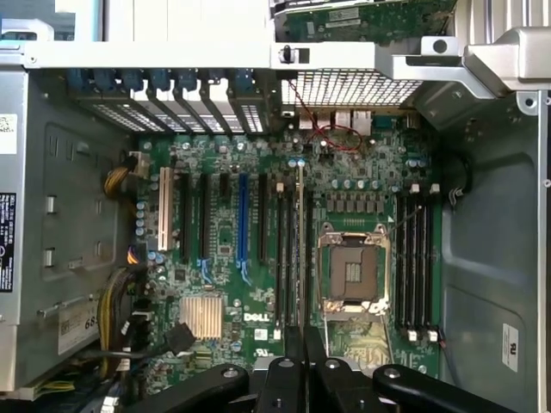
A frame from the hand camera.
1. teleop here, will the CPU socket fit between the pads at 4.3 cm open?
No
